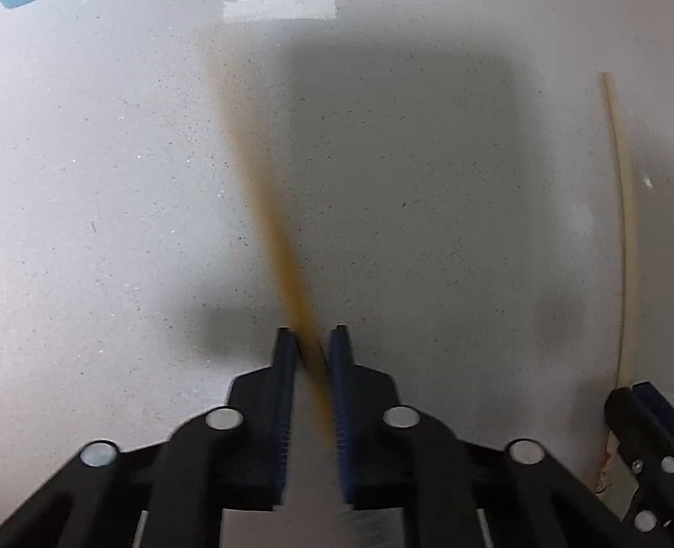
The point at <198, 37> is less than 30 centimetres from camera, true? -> Yes.
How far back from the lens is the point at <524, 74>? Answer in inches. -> Roughly 5.5 inches.
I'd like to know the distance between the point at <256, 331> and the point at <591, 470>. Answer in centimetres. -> Roughly 15.4 centimetres.
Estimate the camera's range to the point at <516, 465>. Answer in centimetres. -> Roughly 6.8 centimetres.
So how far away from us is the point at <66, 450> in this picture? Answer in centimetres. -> Roughly 12.7 centimetres.
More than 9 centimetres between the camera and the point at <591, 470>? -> Yes.
